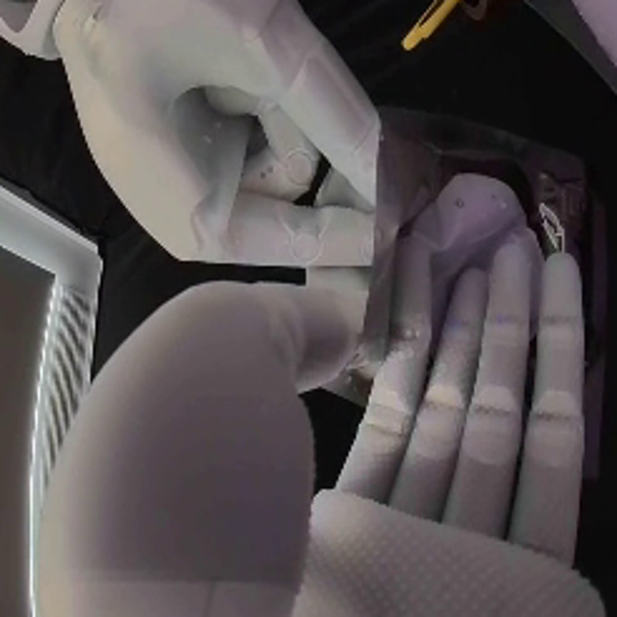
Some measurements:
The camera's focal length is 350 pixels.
The depth of the spot at pixel (136, 317) is 105.3 cm.
The spot at pixel (13, 179) lies at roughly 107.3 cm from the camera.
Looking through the camera, the spot at pixel (73, 344) is about 117.1 cm away.
The range from the camera to the spot at pixel (23, 382) is 97.2 cm.
